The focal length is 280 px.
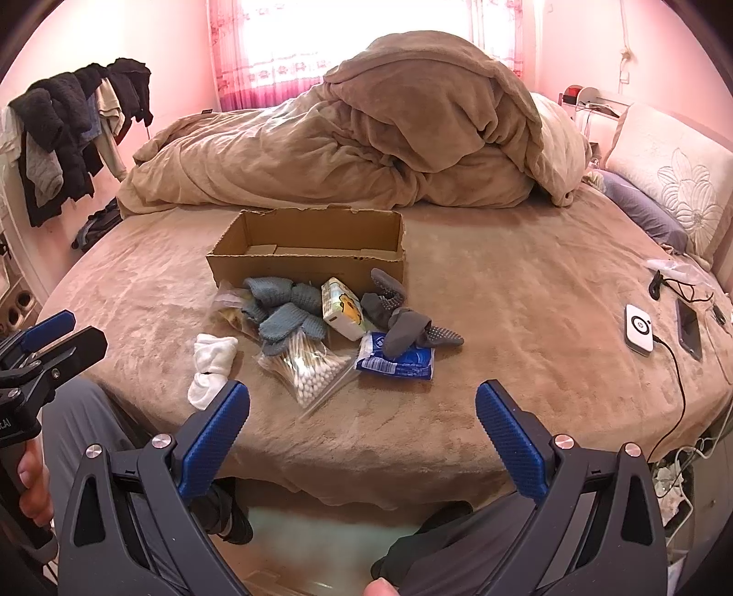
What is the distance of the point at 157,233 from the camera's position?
21.43 inches

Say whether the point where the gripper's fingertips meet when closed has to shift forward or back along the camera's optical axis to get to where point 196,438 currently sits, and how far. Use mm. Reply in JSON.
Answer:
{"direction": "back", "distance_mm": 59}

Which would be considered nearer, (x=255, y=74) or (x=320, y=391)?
(x=320, y=391)

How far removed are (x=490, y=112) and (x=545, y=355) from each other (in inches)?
15.84

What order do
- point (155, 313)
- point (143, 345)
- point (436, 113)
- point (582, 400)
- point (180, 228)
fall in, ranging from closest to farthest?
point (582, 400) → point (143, 345) → point (155, 313) → point (436, 113) → point (180, 228)

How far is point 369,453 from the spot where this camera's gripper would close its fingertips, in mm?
155

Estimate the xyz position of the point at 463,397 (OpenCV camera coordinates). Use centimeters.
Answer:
(10.2, 9.7, 25.9)

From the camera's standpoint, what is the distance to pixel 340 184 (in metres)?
0.531

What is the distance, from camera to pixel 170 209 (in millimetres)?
653

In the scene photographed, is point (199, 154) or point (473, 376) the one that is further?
point (199, 154)

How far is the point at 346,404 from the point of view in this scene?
26.7cm

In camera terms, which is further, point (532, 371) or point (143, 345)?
point (143, 345)

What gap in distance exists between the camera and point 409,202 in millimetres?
556

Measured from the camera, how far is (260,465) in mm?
275

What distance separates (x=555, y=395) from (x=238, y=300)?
376 mm

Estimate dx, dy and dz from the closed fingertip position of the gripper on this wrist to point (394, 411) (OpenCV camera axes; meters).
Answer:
(0.030, 0.071, 0.129)

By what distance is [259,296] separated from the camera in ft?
0.963

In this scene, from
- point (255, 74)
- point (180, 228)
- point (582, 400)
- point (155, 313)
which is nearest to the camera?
point (582, 400)

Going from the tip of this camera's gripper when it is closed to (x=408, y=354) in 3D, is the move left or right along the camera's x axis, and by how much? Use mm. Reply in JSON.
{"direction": "right", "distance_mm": 43}

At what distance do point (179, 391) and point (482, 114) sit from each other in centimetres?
61.2

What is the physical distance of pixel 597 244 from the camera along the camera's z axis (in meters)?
0.467

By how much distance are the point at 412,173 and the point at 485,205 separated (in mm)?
189

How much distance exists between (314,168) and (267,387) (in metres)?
0.420

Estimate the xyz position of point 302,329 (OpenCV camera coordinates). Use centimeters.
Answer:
(-6.0, 2.9, 27.7)

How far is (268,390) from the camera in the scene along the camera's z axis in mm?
277

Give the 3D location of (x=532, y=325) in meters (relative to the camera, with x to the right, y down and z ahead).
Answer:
(0.217, 0.032, 0.314)

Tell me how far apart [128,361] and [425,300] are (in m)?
0.423
